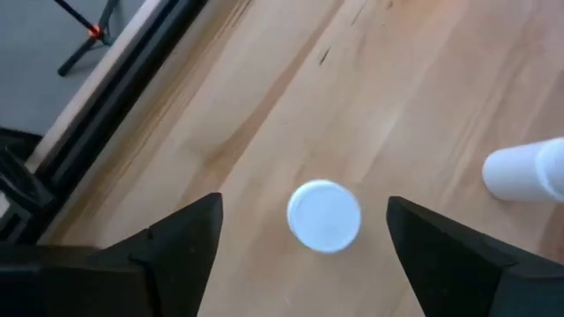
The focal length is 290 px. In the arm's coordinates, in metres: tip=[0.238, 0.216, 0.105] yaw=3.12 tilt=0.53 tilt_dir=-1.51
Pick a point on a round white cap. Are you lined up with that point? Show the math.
Round white cap: pixel (323, 207)
Spot straight below the gripper: (307, 211)
Gap right in the picture ≈ 0.008 m
Gap up in the picture ≈ 0.002 m
Picture right, in the arm's axes = (cos(yaw), sin(yaw)) = (cos(3.12), sin(3.12)) = (-1.000, 0.022)
Picture up, in the arm's axes = (-sin(yaw), cos(yaw)) = (-0.022, -1.000)
Move = gap right × picture right + gap up × picture up = 0.008 × (-1.000, 0.022) + 0.002 × (-0.022, -1.000) = (-0.008, -0.002) m
Goal = tip + move = (0.238, 0.216) + (-0.008, -0.002) = (0.230, 0.214) m
Distance to move = √((-0.008)² + (-0.002)²) = 0.008 m
Lined up (within 0.02 m)? 0.008 < 0.02, so yes
